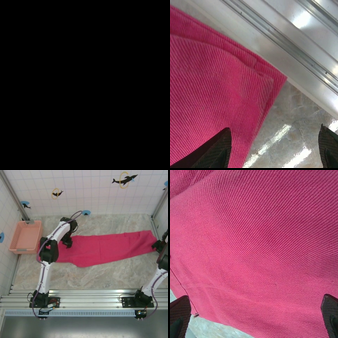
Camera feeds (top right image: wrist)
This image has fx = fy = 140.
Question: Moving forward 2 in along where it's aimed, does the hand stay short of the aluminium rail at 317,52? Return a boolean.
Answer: false

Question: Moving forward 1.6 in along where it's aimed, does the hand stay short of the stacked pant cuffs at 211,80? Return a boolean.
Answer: false

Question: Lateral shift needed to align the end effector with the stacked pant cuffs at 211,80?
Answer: left 0.047 m

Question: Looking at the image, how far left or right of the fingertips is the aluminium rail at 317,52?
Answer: right 0.029 m

